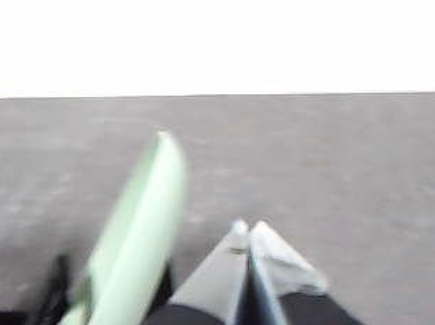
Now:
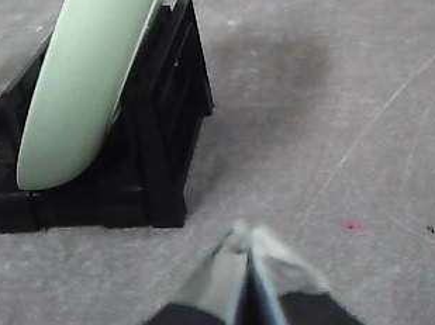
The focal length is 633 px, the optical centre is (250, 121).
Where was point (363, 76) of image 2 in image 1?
hidden
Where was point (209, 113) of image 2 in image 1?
out of view
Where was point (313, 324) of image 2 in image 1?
on the gripper
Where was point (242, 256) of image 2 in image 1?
on the gripper
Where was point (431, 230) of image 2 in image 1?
out of view
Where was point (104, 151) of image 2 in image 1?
out of view
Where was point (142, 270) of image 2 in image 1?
out of view
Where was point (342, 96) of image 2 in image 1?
hidden
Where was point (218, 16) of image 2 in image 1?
[184, 209]
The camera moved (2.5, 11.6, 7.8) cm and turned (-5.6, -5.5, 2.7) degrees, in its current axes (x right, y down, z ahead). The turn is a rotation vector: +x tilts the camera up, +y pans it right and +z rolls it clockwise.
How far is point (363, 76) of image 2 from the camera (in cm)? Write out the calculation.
Match in image 1: hidden, so can't triangulate
Depth by eye: about 42.1 cm
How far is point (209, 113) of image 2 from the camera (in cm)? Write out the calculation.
Match in image 1: out of view, so can't triangulate
Depth by eye: about 40.8 cm
